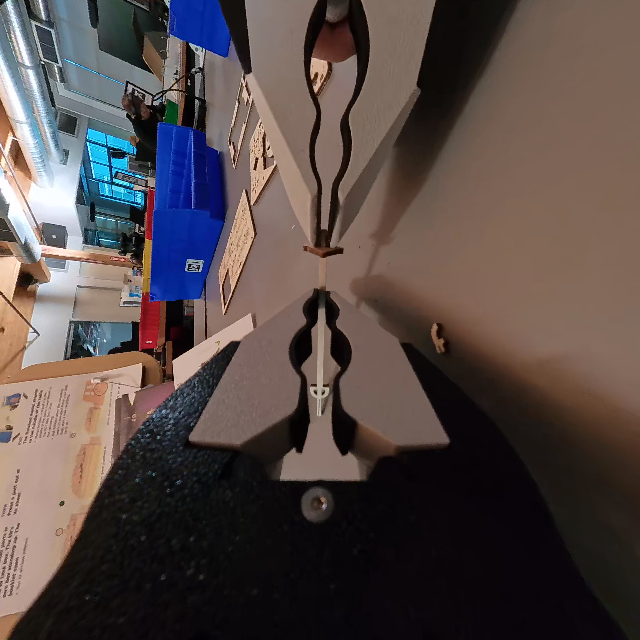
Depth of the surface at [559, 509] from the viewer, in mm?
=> 75 millimetres.
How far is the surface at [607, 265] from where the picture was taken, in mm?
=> 70 millimetres.
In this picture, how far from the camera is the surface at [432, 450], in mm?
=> 63 millimetres.
